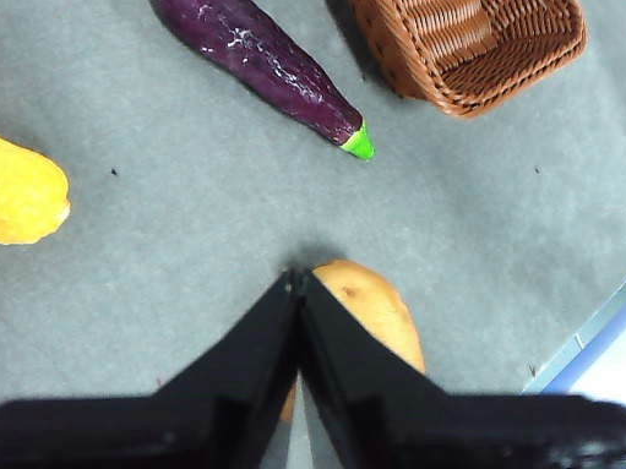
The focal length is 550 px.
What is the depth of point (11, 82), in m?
0.28
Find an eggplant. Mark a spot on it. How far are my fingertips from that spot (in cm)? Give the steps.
Where the fingertips would meet: at (296, 288), depth ≈ 13.3 cm
Eggplant: at (205, 9), depth ≈ 31.1 cm
Ahead = object depth − fingertip depth = 31.1 − 13.3 = 17.8 cm
Right of the fingertips ≈ -5.1 cm
Down from the fingertips ≈ -12.0 cm
Straight-line distance = √(ahead² + right² + down²) = √(17.8² + (-5.1)² + (-12.0)²) = 22.1 cm
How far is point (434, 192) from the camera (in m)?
0.41
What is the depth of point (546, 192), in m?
0.47
